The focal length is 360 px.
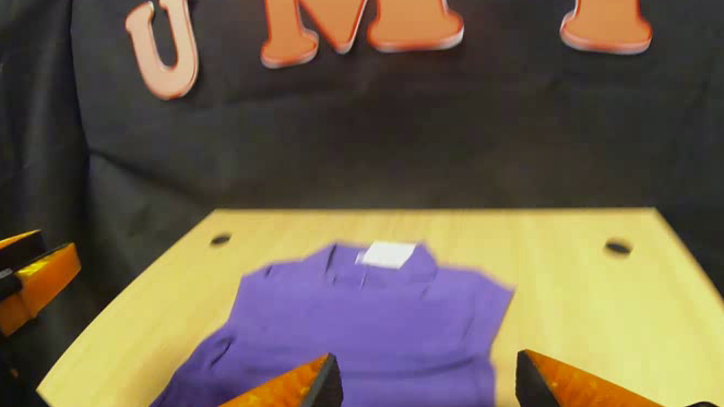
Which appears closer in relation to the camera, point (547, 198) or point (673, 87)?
point (673, 87)

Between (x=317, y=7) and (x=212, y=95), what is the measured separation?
0.32 metres

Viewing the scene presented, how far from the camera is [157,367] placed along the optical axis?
0.43 meters

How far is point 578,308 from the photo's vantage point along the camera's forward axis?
42.0 cm

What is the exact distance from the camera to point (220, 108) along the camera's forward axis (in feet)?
2.26

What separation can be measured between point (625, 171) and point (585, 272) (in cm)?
25.8

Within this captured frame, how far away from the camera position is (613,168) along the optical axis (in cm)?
55.3

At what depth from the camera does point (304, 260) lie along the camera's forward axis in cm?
65.4

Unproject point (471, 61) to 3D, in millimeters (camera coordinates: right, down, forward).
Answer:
(168, -263, 506)

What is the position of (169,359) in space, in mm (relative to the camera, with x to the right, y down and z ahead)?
(-320, 272, 448)

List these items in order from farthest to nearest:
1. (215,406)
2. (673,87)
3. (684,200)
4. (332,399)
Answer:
(684,200)
(673,87)
(215,406)
(332,399)

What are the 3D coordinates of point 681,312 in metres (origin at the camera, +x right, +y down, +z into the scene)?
(0.473, 0.187, 0.337)

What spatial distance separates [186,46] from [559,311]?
878mm

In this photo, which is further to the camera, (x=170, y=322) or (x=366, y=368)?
(x=170, y=322)

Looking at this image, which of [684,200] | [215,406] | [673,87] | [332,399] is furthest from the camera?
[684,200]

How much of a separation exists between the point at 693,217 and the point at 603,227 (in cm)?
25.9

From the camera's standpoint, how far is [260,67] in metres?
0.60

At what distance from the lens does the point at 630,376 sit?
279 mm

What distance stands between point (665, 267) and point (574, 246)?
0.621 feet

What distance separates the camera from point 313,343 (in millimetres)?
434

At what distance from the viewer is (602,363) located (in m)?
0.32

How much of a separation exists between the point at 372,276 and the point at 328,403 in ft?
1.52

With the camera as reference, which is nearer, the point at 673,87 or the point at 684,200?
the point at 673,87
